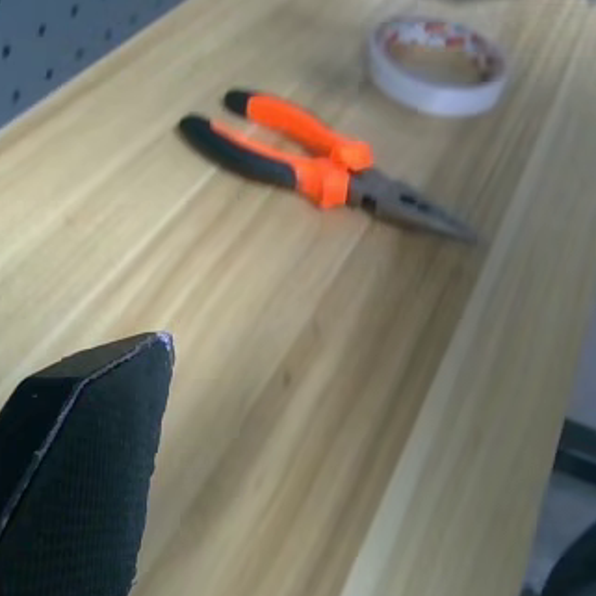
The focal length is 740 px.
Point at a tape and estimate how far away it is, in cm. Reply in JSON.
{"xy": [439, 67], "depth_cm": 46.3}
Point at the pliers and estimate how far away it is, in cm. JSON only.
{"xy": [340, 177], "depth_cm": 35.0}
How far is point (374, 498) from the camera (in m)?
0.26
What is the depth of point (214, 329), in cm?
29.7
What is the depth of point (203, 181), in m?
0.35
